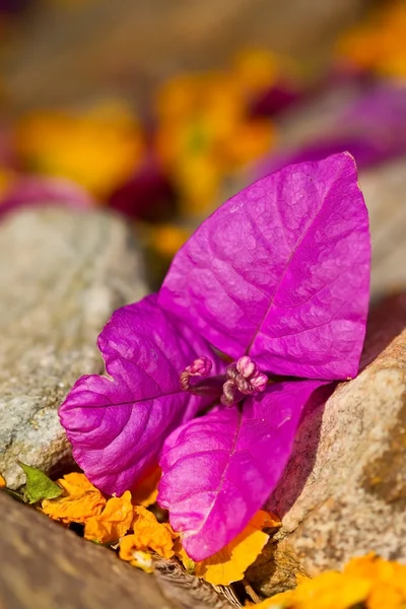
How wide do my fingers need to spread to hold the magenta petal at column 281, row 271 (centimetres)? 2.8 centimetres
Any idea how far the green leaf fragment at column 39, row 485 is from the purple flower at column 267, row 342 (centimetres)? About 4.0 centimetres apart.
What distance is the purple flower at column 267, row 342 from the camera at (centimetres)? 16.4 centimetres from the camera.
